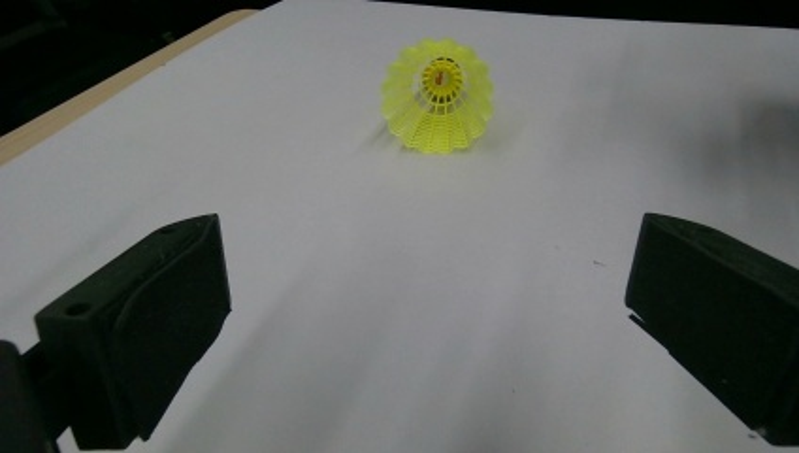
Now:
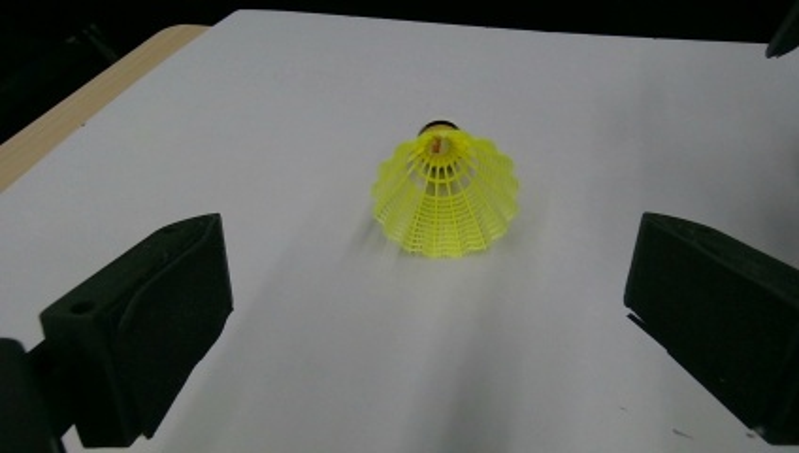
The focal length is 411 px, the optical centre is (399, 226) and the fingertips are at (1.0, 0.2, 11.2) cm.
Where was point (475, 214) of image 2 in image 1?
[463, 124]
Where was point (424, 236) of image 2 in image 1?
[421, 139]
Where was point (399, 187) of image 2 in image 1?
[404, 100]
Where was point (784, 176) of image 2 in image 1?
[733, 118]
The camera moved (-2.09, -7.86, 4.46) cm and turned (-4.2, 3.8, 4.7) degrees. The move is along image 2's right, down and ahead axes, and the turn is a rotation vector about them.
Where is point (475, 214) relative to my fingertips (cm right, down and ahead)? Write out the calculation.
Match in image 1: (463, 124)
Lens distortion: small
Corrected for the turn = (463, 124) rotated by (4.2, -3.8, -4.7) degrees = (427, 88)
Shift in y = 88 - 214 = -126 px
Pixels from centre = 88 - 226 = -138 px
Depth = (focal length · move down - pixels from centre · move ahead) / shift = (411 · (-7.86) - (-138) · 4.46) / (-126) = (-3230.46 - (-615.48)) / (-126) = -2614.98 / (-126) = 20.8 cm
Right of the camera = (x - centre x) · depth / focal length = (475 - 399) · 20.8 / 411 = 3.8 cm
Down from the camera = (y - centre y) · depth / focal length = (214 - 226) · 20.8 / 411 = -0.6 cm
Offset = (right, down, depth) - fingertips = (3.8, -0.6, 20.8) - (1.0, 0.2, 11.2) = (2.8, -0.8, 9.6) cm
Would closing now pinch that exact spot? no
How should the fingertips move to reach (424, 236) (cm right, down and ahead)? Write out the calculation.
Match in image 1: (421, 139)
Lens distortion: small
Corrected for the turn = (421, 139) rotated by (4.2, -3.8, -4.7) degrees = (385, 107)
Shift in y = 107 - 236 = -129 px
Pixels from centre = 107 - 226 = -119 px
Depth = (focal length · move down - pixels from centre · move ahead) / shift = (411 · (-7.86) - (-119) · 4.46) / (-129) = (-3230.46 - (-530.74)) / (-129) = -2699.72 / (-129) = 20.9 cm
Right of the camera = (x - centre x) · depth / focal length = (424 - 399) · 20.9 / 411 = 1.3 cm
Down from the camera = (y - centre y) · depth / focal length = (236 - 226) · 20.9 / 411 = 0.5 cm
Offset = (right, down, depth) - fingertips = (1.3, 0.5, 20.9) - (1.0, 0.2, 11.2) = (0.3, 0.3, 9.7) cm
Would closing now pinch that exact spot? no
